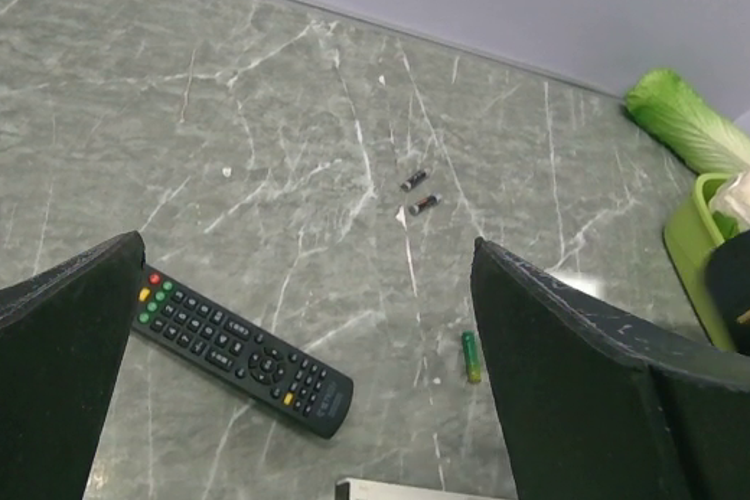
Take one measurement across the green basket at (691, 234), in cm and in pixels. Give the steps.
True span ≈ 16.5 cm
Opposite edges: (697, 179), (700, 322)
Span in the image = √((700 − 697)² + (322 − 179)²) = 143 px
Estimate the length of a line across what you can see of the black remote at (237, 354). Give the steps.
True span ≈ 4.5 cm
Opposite edges: (223, 380), (254, 324)
Span in the image = √((254 − 223)² + (380 − 324)²) = 64 px
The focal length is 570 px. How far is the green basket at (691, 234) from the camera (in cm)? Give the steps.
Depth = focal length × true span / span in the image = 570 × 16.5 / 143 = 65.8 cm
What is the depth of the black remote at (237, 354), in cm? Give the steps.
Depth = focal length × true span / span in the image = 570 × 4.5 / 64 = 40.1 cm
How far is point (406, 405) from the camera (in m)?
0.449
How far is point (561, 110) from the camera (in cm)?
79.0
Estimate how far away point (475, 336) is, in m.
0.505
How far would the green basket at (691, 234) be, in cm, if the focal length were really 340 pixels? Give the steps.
Depth = focal length × true span / span in the image = 340 × 16.5 / 143 = 39.2 cm
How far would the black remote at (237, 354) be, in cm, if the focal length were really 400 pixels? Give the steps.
Depth = focal length × true span / span in the image = 400 × 4.5 / 64 = 28.1 cm
